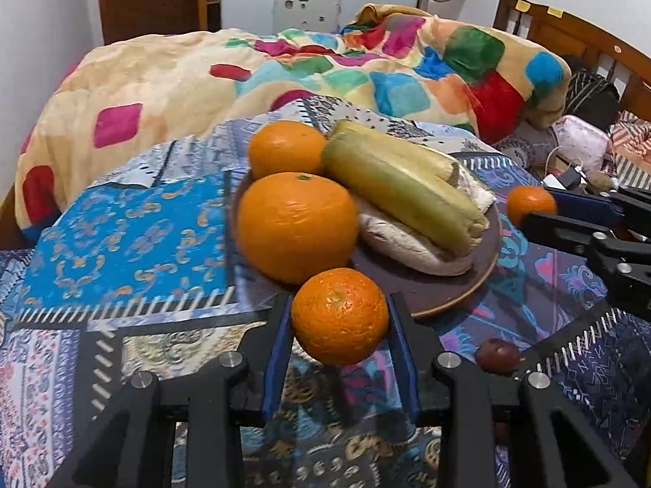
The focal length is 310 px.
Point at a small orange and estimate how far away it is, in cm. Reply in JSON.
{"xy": [339, 311], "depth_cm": 9.9}
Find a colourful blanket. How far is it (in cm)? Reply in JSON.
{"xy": [140, 93], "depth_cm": 41.9}
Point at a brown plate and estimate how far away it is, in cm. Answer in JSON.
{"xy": [430, 295], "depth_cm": 16.5}
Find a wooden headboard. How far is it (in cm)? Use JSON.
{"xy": [543, 21], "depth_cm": 97.9}
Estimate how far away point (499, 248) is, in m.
0.183
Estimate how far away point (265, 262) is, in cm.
14.6
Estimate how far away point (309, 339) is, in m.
0.099
